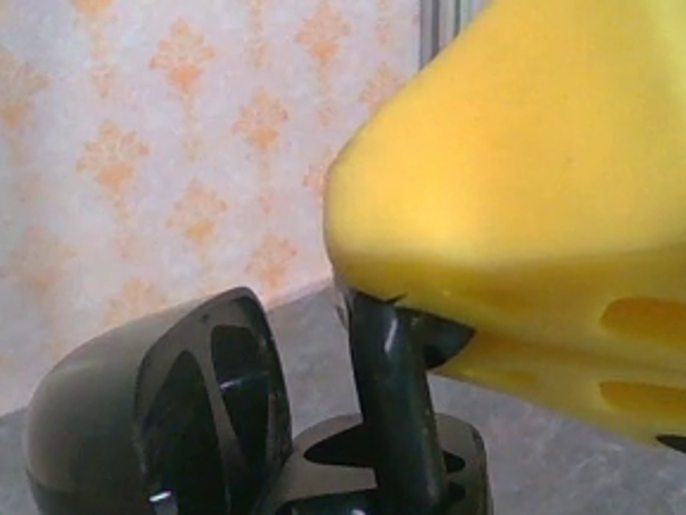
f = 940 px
Operator: Give the 3D distance separating the spot at pixel x=267, y=183 and the spot at pixel x=532, y=492. Measure in centimetres. Return JSON.
Robot: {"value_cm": 36.9}
Operator: Give the 3D distance separating the spot at pixel x=32, y=233 and the spot at pixel x=615, y=20. Measure in centimetres. Return JSON.
Robot: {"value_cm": 64.9}
Operator: Give the 3D distance separating the spot at pixel x=198, y=32 and the spot at pixel x=437, y=229. Measure in centimetres. Return JSON.
Robot: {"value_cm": 68.8}
Operator: Find the depth of the spot at pixel x=615, y=20. Measure in centimetres. Return JSON.
Robot: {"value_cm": 7.0}
Operator: From the viewpoint of this shot, is the spot at pixel x=267, y=183 under 40 cm away? Return JSON.
Robot: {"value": false}
Operator: Which one's further back, the spot at pixel x=437, y=229 or the spot at pixel x=134, y=188? Return JSON.
Robot: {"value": "spot at pixel x=134, y=188"}
